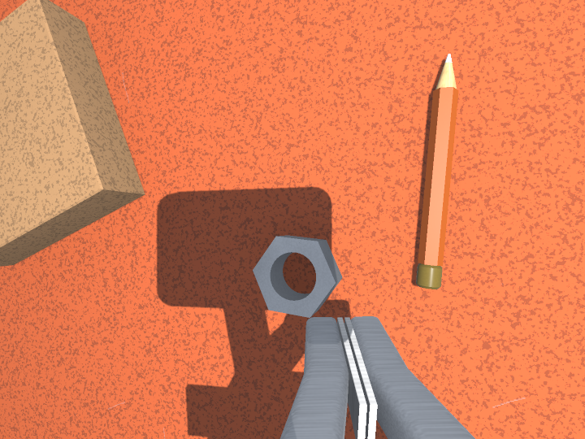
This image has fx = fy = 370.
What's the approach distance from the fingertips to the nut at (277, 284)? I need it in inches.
1.8 inches
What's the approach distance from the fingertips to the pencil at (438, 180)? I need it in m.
0.040 meters
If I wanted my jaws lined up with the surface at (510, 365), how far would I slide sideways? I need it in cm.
right 7.1 centimeters
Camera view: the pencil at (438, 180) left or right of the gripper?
right
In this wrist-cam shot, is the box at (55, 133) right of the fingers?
no
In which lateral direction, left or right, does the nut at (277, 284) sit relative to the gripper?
left
